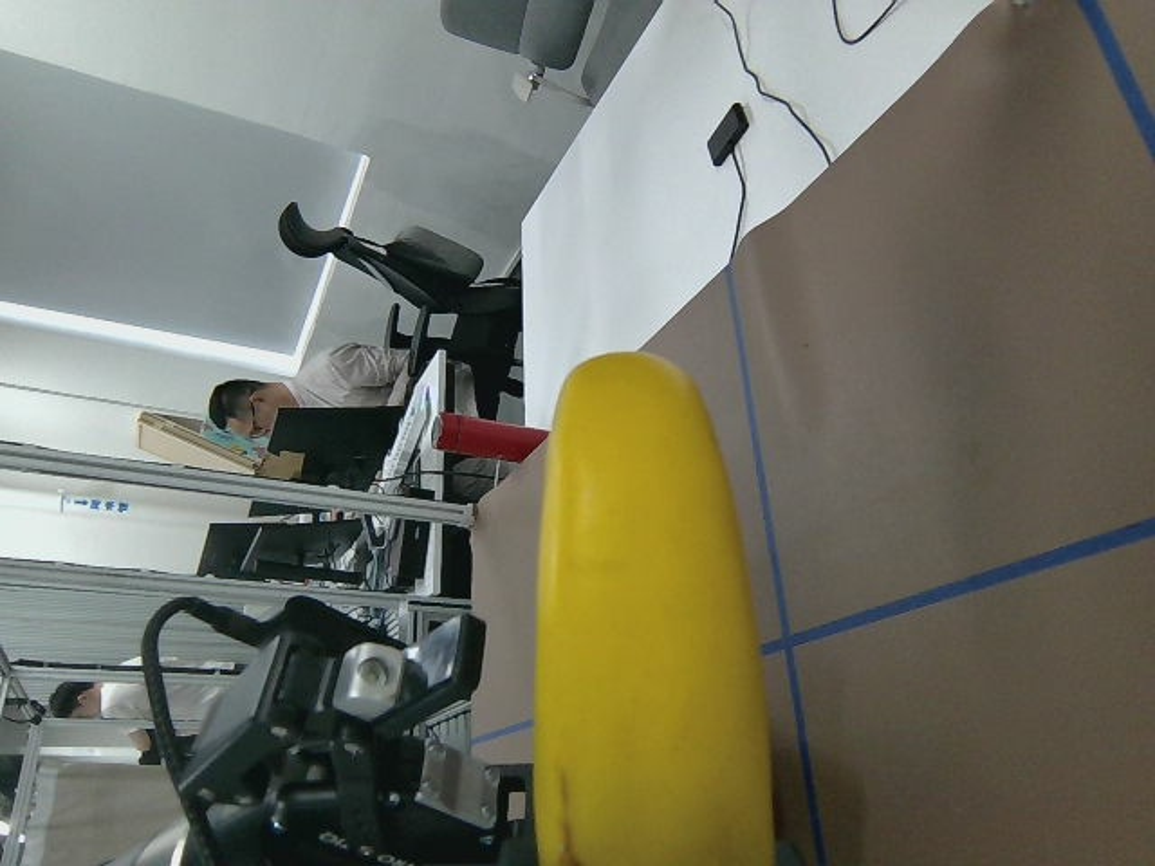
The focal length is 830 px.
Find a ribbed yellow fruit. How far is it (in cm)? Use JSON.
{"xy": [652, 731], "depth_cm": 12.8}
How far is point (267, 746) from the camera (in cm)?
25.0
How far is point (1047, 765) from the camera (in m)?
0.495
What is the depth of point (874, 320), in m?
0.681
